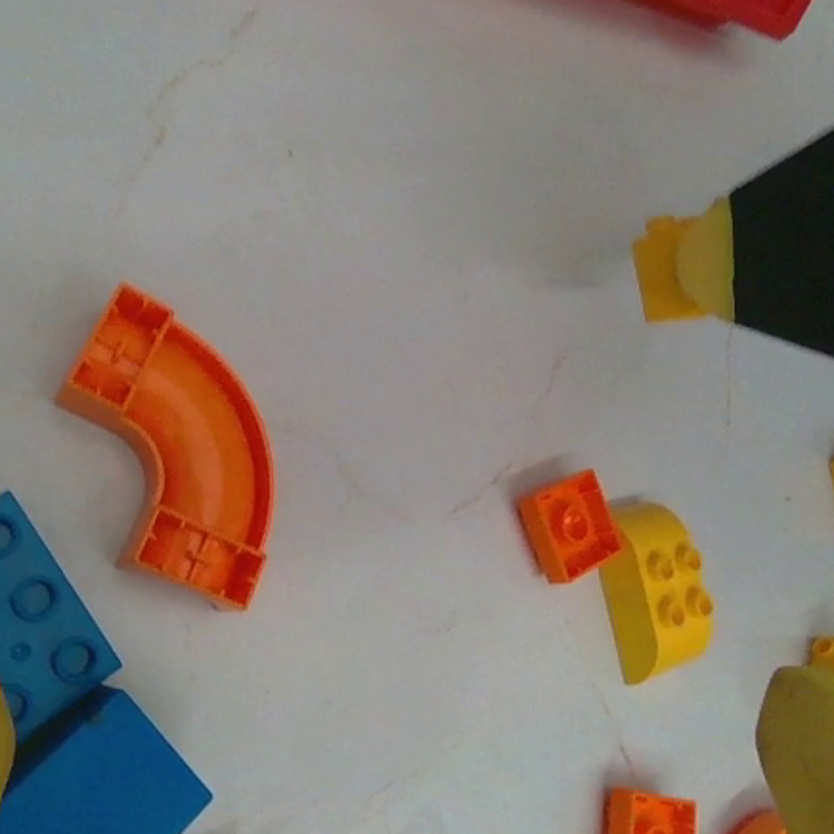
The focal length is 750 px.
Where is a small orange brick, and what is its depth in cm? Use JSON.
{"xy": [569, 525], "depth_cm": 26.7}
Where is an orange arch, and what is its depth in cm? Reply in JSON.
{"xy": [188, 440], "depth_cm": 19.9}
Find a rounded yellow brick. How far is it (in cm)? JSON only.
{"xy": [662, 588], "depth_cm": 26.5}
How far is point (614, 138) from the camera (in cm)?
34.6
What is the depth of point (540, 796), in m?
0.242
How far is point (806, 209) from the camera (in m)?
0.185
